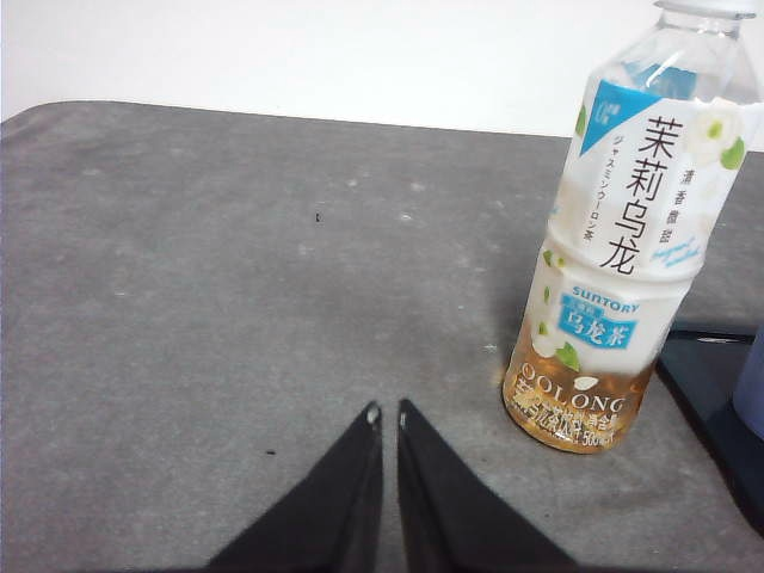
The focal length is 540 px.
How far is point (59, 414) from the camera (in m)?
0.269
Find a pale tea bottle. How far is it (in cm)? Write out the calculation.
Position in the image: (627, 245)
Edge pixels: (555, 199), (707, 243)
Span in pixels = √((707 - 555)² + (243 - 199)²) = 158 px
True span ≈ 5.9 cm
Depth = focal length × true span / span in pixels = 540 × 5.9 / 158 = 20.2 cm
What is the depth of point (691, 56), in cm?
18.1
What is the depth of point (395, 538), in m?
0.230
